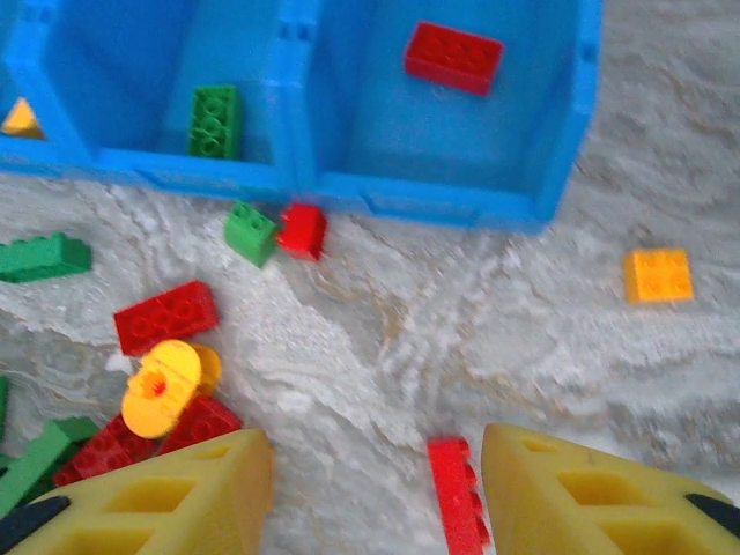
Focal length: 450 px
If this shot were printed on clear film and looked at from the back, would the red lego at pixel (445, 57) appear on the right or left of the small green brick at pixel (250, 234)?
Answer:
left
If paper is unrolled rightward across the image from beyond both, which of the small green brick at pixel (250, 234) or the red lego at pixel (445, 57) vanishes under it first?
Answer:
the small green brick
